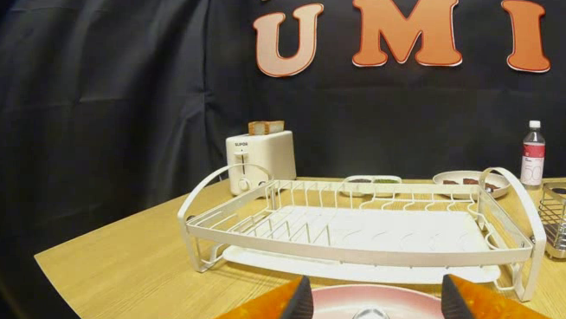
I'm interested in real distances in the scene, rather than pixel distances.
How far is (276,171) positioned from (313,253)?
1.417 ft

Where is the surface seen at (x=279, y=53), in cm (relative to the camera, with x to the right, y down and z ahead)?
(-3.6, -43.5, 96.9)

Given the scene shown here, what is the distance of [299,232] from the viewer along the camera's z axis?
45.5 centimetres

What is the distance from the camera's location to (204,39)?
1.12 metres

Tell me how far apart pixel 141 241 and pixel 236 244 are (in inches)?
11.44

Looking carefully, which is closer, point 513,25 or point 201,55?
point 513,25

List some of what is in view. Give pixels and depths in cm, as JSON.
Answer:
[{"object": "dish rack", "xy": [366, 231], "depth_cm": 42.5}]

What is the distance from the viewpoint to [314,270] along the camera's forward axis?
32.8 centimetres

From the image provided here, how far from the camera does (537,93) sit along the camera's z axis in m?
0.57

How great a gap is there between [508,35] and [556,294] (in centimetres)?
85.2

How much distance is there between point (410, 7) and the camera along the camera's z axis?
2.373 feet

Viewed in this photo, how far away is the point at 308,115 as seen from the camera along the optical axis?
943mm

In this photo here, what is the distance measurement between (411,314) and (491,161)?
2.281ft

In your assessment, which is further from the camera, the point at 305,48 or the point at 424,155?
the point at 305,48

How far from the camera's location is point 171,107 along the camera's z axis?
1.04 m

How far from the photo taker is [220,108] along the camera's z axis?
1128 millimetres

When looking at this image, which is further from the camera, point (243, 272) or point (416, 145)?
point (416, 145)

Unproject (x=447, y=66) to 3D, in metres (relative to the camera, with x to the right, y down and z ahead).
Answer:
(0.468, -0.331, 0.701)
